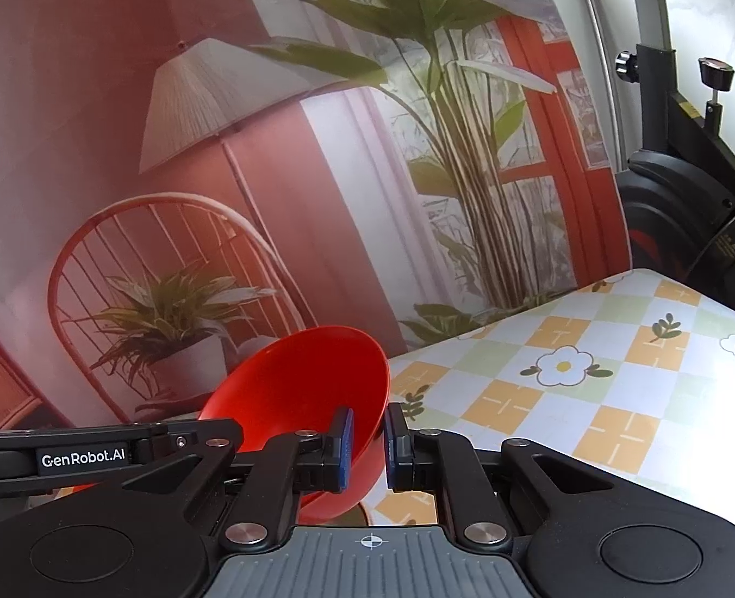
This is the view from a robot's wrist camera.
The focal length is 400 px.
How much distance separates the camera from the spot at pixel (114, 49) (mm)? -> Roughly 387 mm
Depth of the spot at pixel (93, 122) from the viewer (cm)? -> Roughly 42.2 cm
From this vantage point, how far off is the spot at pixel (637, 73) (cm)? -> Roughly 46.9 cm
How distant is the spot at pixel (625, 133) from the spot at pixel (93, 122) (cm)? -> Roughly 108.8 cm
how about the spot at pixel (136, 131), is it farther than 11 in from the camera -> Yes
